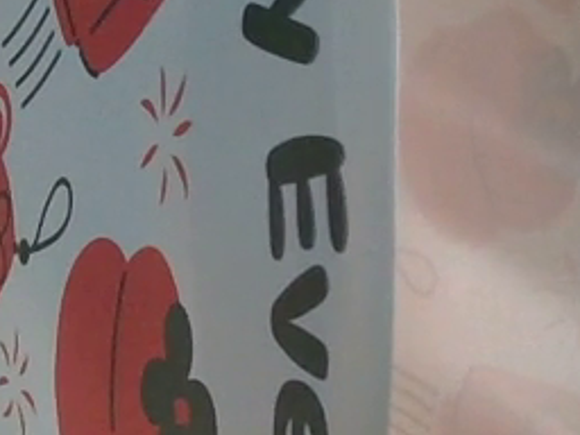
point x=214, y=399 distance to camera (centimetres): 10.8
point x=216, y=377 distance to camera (centimetres): 10.7
point x=254, y=388 depth value (centimetres): 10.0
spatial distance point x=216, y=377 to point x=254, y=388 (centimetres): 0.8
measured depth of point x=186, y=345 (centimetres): 11.3
depth of point x=211, y=336 (centimetres): 10.8
point x=184, y=374 depth (centimetres): 11.4
